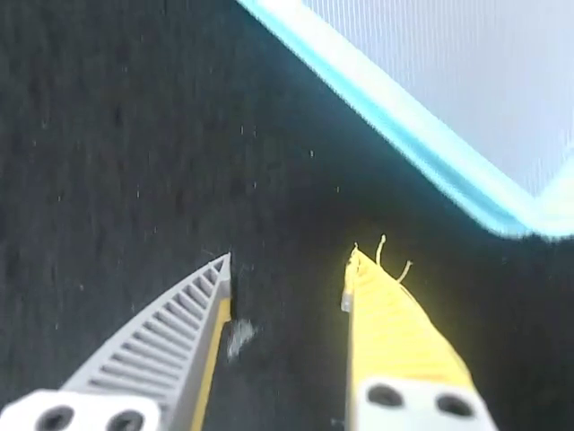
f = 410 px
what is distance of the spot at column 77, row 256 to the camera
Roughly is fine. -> 18cm
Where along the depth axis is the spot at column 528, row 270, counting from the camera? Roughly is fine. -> 18cm
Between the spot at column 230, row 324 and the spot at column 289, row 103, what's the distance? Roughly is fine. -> 10cm
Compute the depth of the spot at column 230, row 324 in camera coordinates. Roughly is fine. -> 18cm
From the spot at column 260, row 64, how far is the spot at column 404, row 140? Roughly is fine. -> 7cm
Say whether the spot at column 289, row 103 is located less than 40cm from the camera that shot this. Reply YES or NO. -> YES
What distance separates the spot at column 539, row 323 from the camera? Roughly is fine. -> 18cm
